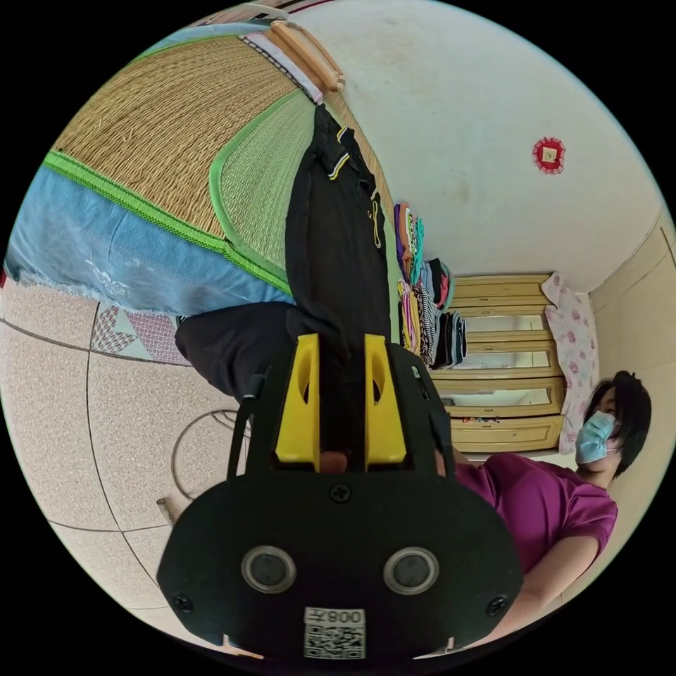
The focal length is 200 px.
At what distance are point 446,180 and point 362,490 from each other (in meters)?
1.720

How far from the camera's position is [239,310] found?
338 mm

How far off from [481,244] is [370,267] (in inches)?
69.14

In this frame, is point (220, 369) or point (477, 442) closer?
point (220, 369)

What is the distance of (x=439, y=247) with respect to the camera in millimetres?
1758

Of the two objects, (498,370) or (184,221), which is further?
(498,370)

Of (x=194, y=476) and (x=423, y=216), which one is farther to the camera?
(x=423, y=216)

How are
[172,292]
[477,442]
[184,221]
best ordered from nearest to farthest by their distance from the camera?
[184,221] → [172,292] → [477,442]

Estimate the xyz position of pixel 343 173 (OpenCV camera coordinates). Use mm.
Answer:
(10, -578, 528)

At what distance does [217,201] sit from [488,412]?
8.416ft

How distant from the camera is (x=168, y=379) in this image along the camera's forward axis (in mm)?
602

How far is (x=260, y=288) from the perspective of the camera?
281 mm

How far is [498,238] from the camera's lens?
1408mm

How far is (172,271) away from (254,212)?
14.3 centimetres

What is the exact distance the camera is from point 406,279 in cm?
149.0

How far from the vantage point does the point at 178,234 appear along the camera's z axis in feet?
0.478

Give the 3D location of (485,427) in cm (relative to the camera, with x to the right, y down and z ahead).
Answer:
(161.3, 95.0, 172.2)

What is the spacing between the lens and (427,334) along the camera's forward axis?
106.2 cm

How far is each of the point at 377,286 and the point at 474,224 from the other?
149.5 cm

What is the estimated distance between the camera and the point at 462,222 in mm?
1368

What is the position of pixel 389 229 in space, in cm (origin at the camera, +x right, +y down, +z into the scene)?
(31.0, -71.4, 111.1)

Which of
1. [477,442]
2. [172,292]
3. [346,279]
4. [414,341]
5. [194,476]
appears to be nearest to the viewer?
[172,292]

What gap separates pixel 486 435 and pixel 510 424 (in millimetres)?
308
